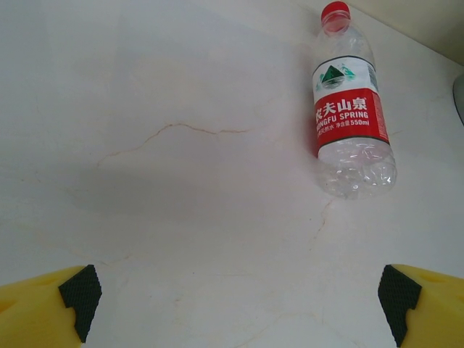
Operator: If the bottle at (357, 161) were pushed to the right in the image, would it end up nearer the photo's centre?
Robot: no
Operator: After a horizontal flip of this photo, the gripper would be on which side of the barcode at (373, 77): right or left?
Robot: right
